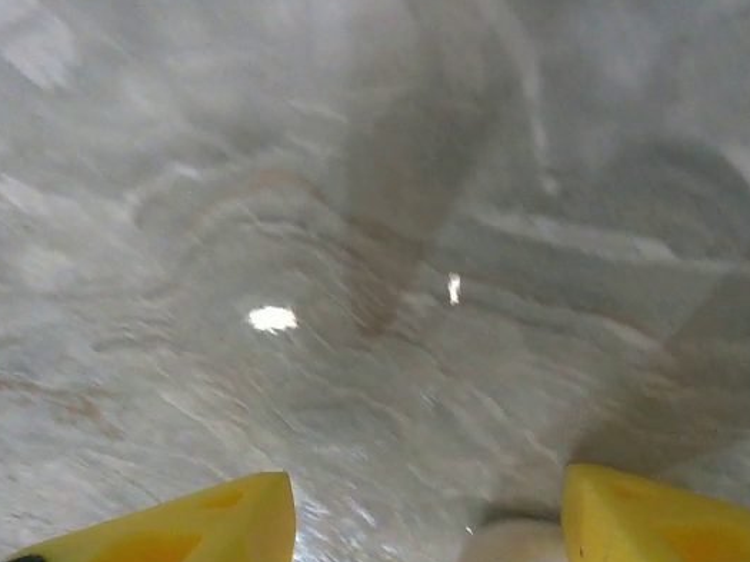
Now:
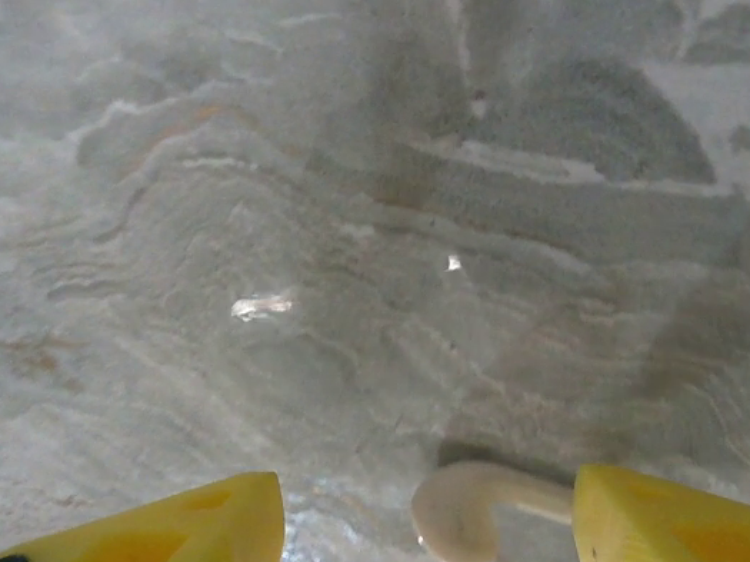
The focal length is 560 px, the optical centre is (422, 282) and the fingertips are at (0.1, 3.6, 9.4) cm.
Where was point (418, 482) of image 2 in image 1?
[461, 543]
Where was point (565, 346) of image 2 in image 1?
[623, 418]
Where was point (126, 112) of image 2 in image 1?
[185, 176]
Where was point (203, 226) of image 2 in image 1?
[256, 288]
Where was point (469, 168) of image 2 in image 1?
[536, 242]
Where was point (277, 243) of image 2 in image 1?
[332, 308]
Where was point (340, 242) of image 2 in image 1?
[397, 309]
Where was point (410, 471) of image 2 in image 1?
[454, 532]
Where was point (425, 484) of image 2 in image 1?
[468, 545]
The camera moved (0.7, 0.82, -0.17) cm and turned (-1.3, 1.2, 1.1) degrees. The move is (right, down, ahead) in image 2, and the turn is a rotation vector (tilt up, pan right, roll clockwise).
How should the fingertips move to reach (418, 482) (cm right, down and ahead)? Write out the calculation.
Match in image 1: (461, 543)
Lens distortion: small
Corrected for the turn = (461, 543) rotated by (1.3, -1.2, -1.1) degrees = (454, 527)
Shift in y = 527 − 482 = 45 px
Pixels from centre = 527 − 282 = 245 px
Depth = (focal length × move down − pixels from centre × move ahead) ÷ shift = (560 × 0.82 − 245 × (-0.17)) ÷ 45 = (459.2 − (-41.65)) ÷ 45 = 500.85 ÷ 45 = 11.1 cm
Right of the camera = (x − centre x) × depth ÷ focal length = (418 − 422) × 11.1 ÷ 560 = -0.1 cm
Down from the camera = (y − centre y) × depth ÷ focal length = (482 − 282) × 11.1 ÷ 560 = 4.0 cm
Offset = (right, down, depth) − fingertips = (-0.1, 4.0, 11.1) − (0.1, 3.6, 9.4) = (-0.2, 0.4, 1.7) cm
Would the fingertips close on that exact spot? maybe
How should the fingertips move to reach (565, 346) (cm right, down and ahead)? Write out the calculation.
Match in image 1: (623, 418)
Lens distortion: small
Corrected for the turn = (623, 418) rotated by (1.3, -1.2, -1.1) degrees = (611, 400)
Shift in y = 400 − 346 = 54 px
Pixels from centre = 400 − 282 = 118 px
Depth = (focal length × move down − pixels from centre × move ahead) ÷ shift = (560 × 0.82 − 118 × (-0.17)) ÷ 54 = (459.2 − (-20.06)) ÷ 54 = 479.26 ÷ 54 = 8.9 cm
Right of the camera = (x − centre x) × depth ÷ focal length = (565 − 422) × 8.9 ÷ 560 = 2.3 cm
Down from the camera = (y − centre y) × depth ÷ focal length = (346 − 282) × 8.9 ÷ 560 = 1.0 cm
Offset = (right, down, depth) − fingertips = (2.3, 1.0, 8.9) − (0.1, 3.6, 9.4) = (2.2, -2.6, -0.5) cm
Would the fingertips close on that exact spot? no
